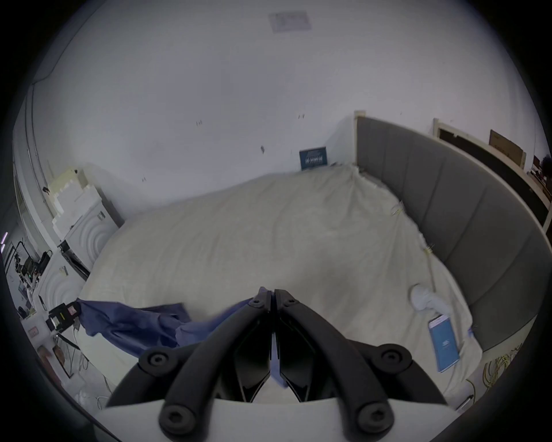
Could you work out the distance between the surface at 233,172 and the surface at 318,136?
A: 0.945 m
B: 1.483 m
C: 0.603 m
C
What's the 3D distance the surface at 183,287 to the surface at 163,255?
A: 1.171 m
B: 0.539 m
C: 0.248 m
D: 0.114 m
C
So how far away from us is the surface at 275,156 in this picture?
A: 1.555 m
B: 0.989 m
B
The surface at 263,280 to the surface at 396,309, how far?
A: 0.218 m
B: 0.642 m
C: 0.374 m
C
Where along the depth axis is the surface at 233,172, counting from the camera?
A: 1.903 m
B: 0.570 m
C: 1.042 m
C
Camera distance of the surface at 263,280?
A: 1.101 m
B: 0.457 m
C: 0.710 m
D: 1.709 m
B
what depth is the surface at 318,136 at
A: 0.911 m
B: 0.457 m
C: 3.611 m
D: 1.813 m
A
